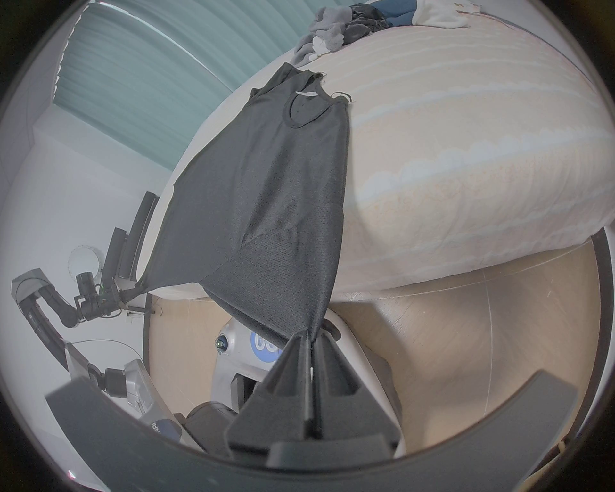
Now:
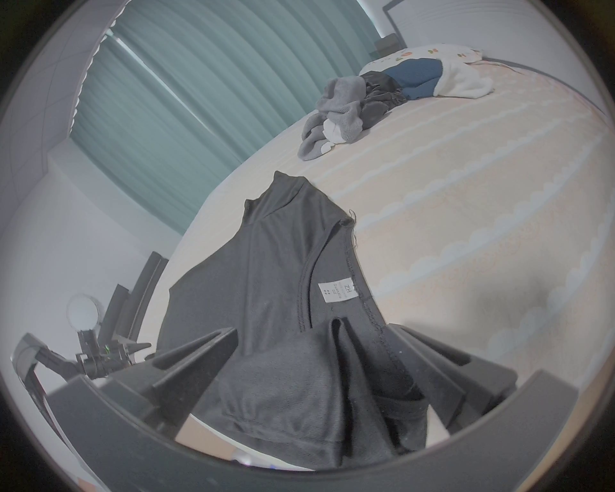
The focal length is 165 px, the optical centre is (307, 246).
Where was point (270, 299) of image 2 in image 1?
[260, 134]
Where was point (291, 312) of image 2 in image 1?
[274, 132]
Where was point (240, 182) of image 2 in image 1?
[235, 101]
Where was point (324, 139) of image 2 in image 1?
[312, 52]
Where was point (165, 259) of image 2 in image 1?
[158, 197]
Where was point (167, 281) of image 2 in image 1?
[166, 198]
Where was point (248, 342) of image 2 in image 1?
[241, 162]
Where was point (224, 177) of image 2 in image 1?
[216, 107]
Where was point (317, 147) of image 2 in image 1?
[306, 58]
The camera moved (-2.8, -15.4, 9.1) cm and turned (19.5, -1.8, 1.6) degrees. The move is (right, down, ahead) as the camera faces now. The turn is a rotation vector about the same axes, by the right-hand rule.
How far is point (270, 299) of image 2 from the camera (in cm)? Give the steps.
Match in image 1: (260, 134)
Lens distortion: too large to triangulate
Estimated depth ≈ 19.0 cm
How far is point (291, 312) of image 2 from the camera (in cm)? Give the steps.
Match in image 1: (274, 132)
Lens distortion: too large to triangulate
Estimated depth ≈ 16.4 cm
